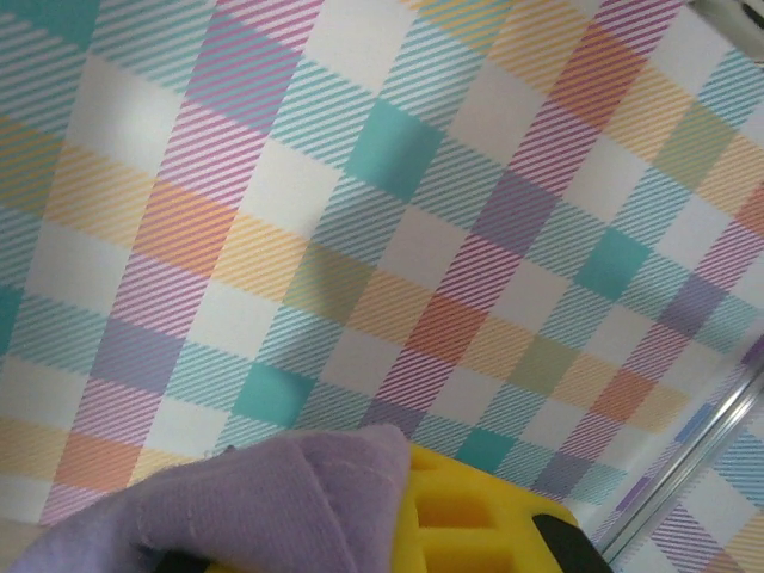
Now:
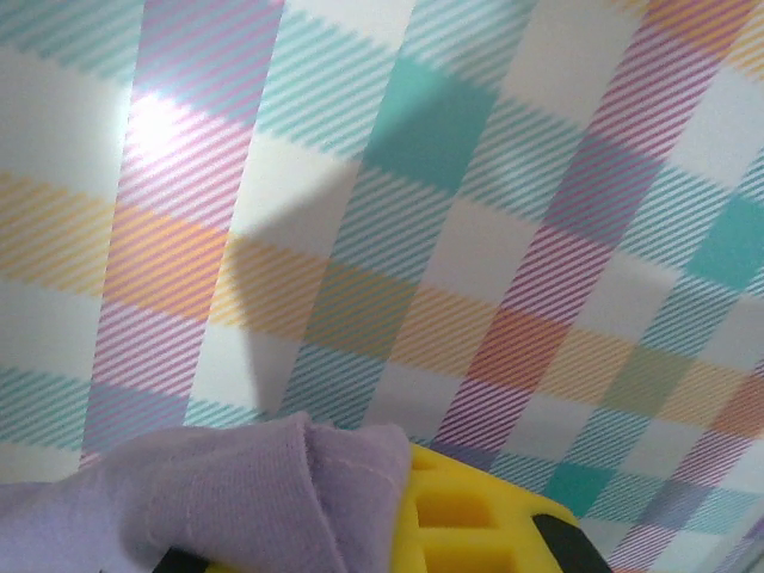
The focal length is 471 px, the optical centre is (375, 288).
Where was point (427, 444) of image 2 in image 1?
[370, 400]
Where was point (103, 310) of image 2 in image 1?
[130, 260]
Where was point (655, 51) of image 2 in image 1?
[556, 119]
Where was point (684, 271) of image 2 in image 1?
[573, 280]
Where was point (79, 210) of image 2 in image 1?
[127, 180]
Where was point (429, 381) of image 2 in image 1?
[376, 346]
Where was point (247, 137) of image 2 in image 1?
[262, 142]
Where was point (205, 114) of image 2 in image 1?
[235, 121]
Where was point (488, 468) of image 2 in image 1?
[414, 426]
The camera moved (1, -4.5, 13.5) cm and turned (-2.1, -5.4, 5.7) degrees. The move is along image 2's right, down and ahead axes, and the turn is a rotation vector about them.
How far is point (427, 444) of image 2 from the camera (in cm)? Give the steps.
In image 1: (370, 400)
Lens distortion: small
Without the rotation = (370, 400) rotated by (2.1, 5.4, -5.7) degrees = (425, 380)
Parallax in y = 380 - 444 = -64 px
Pixels from centre = 380 - 288 = 92 px
Depth = (focal length · move down - pixels from centre · move ahead) / parallax = (471 · (-4.5) - 92 · 13.5) / (-64) = (-2119.5 - 1242) / (-64) = -3361.5 / (-64) = 52.5 cm
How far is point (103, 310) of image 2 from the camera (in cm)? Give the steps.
In image 1: (130, 260)
Lens distortion: small
Without the rotation = (130, 260) rotated by (2.1, 5.4, -5.7) degrees = (181, 266)
Parallax in x = 181 - 103 = 78 px
Pixels from centre = 181 - 375 = -194 px
Depth = (focal length · move right - pixels from centre · move ahead) / parallax = (471 · 1 - (-194) · 13.5) / 78 = (471 - (-2619)) / 78 = 3090 / 78 = 39.6 cm
